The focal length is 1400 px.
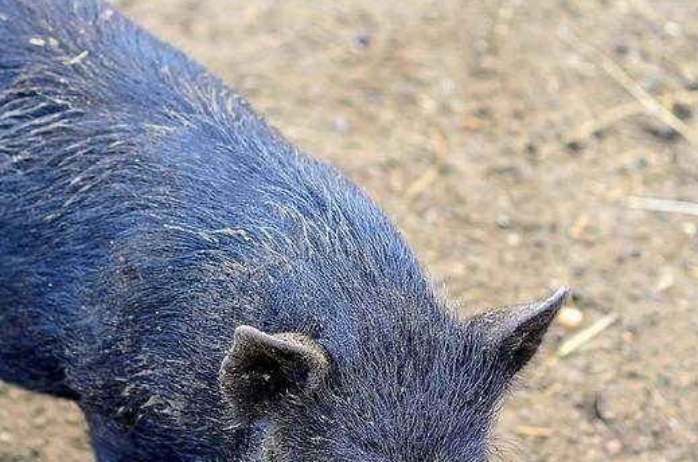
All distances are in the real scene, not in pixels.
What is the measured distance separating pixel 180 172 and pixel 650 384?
2.11m

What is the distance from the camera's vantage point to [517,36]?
622 cm

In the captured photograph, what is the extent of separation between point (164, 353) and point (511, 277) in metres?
2.05

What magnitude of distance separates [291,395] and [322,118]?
8.75 feet

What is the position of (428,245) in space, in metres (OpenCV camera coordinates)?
(0.30, 0.05, 5.41)

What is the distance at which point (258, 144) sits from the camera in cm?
383

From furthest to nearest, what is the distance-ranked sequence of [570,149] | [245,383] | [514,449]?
[570,149] > [514,449] > [245,383]

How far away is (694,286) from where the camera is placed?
5.37m

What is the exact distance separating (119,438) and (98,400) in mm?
124

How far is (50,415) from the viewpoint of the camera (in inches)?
189

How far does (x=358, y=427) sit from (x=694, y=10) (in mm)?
3817

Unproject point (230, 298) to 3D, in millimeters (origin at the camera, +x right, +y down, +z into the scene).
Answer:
(-298, 171, 3510)

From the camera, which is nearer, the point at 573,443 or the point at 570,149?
the point at 573,443

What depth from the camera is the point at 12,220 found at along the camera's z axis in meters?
3.87

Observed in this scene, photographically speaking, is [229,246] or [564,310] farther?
[564,310]

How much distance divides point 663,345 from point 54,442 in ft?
7.24

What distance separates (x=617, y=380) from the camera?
198 inches

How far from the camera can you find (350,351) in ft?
10.8

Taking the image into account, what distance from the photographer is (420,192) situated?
18.3 feet

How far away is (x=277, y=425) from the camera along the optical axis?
3365 millimetres

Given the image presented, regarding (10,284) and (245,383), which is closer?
(245,383)

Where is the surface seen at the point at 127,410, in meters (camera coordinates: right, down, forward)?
(-0.60, 0.49, 3.74)

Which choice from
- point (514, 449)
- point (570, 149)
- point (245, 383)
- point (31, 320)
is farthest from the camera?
point (570, 149)
